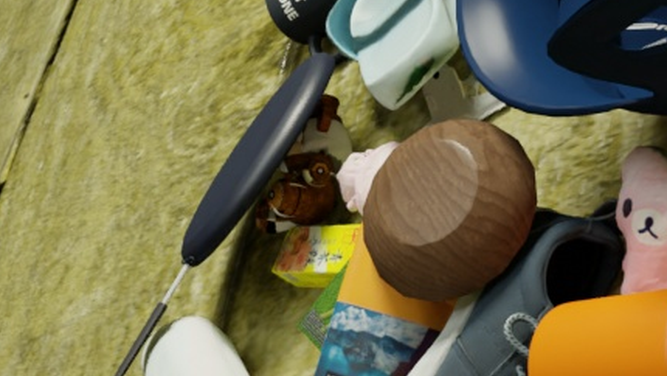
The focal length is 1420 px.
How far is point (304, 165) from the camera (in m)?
1.106
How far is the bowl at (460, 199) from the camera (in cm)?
84.5
